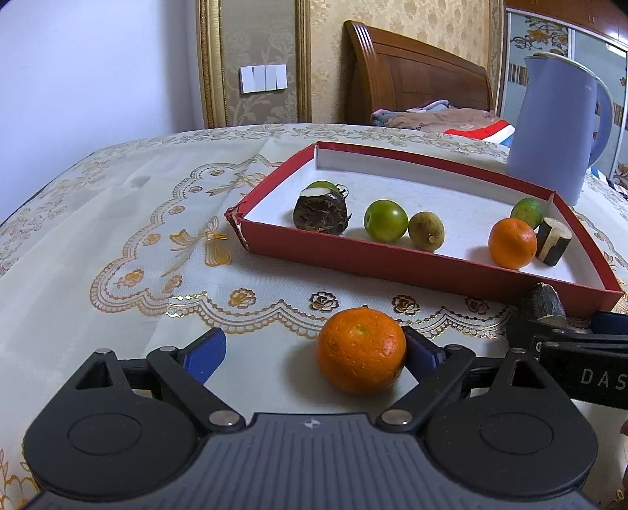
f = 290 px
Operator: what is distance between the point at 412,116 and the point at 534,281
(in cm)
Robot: 108.9 cm
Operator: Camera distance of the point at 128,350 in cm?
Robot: 14.8 cm
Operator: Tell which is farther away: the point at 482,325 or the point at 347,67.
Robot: the point at 347,67
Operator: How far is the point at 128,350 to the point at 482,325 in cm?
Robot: 22.3 cm
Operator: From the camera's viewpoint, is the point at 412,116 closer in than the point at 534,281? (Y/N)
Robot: N
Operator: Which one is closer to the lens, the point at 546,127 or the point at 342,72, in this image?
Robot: the point at 546,127
